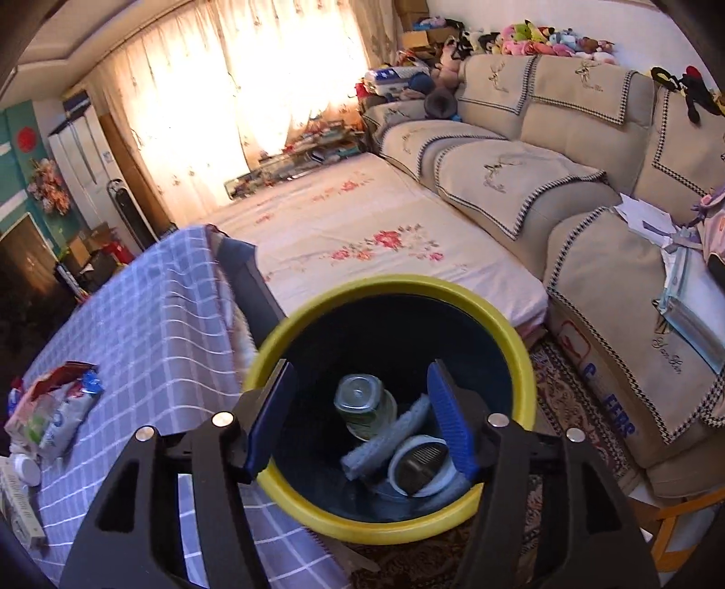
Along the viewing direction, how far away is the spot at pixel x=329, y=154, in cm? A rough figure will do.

About 212 cm from the camera.

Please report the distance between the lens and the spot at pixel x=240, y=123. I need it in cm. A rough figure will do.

200 cm.

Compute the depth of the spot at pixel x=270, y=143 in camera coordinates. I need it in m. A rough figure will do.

Depth: 2.22 m.

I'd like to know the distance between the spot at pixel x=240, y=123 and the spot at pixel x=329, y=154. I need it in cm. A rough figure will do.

approx 91 cm

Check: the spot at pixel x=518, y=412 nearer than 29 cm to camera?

yes

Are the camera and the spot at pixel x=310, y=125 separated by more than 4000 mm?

no

